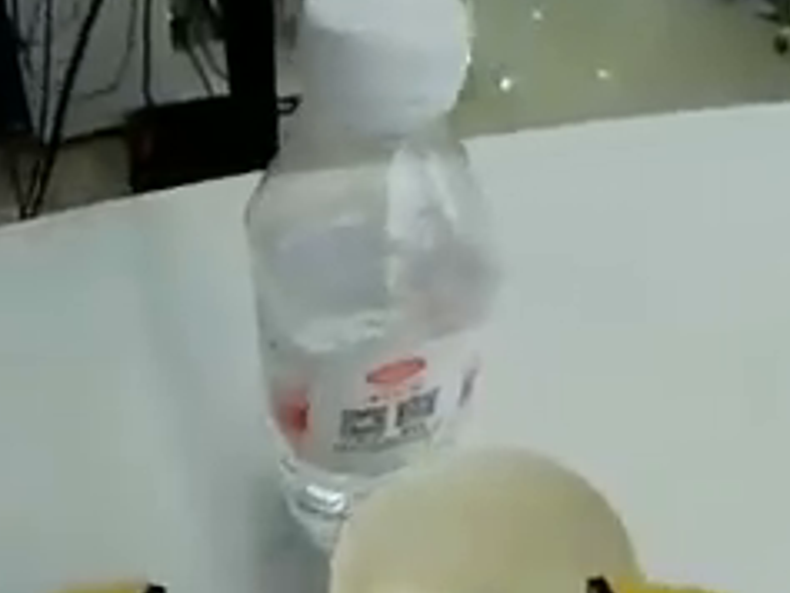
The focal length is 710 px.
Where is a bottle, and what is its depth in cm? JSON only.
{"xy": [371, 234], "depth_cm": 14.0}
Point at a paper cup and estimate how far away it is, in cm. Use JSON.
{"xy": [511, 554], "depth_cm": 16.2}
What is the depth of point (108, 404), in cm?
26.9
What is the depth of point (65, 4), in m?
1.46
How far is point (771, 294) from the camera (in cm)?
33.1
